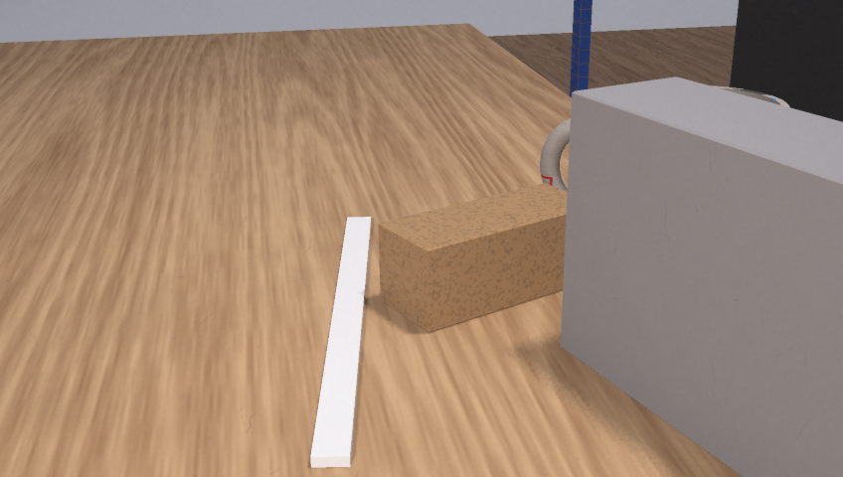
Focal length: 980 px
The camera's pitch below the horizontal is 22 degrees.
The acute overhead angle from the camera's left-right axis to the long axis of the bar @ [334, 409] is 89 degrees.
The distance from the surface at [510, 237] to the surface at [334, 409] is 12.1 centimeters.
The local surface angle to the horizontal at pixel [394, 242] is 90 degrees.
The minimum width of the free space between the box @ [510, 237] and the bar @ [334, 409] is 0.7 centimeters.
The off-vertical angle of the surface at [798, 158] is 90 degrees.
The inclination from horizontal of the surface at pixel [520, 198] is 0 degrees.
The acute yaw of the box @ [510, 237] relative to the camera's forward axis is 57 degrees.
